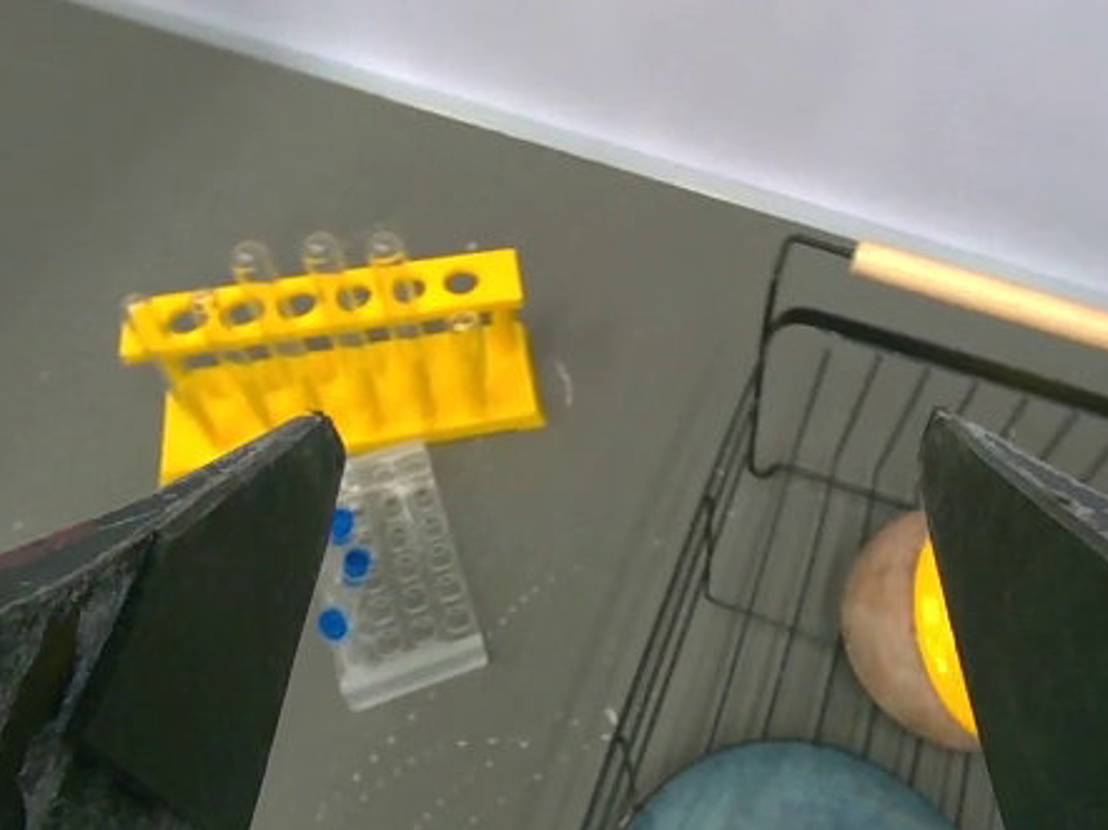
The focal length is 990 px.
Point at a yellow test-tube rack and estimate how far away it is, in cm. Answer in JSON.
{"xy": [412, 352], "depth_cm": 59.2}
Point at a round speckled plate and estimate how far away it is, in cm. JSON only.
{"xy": [758, 811], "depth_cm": 45.6}
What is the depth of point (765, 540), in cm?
60.2
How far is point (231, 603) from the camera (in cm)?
11.0
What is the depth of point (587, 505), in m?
0.61
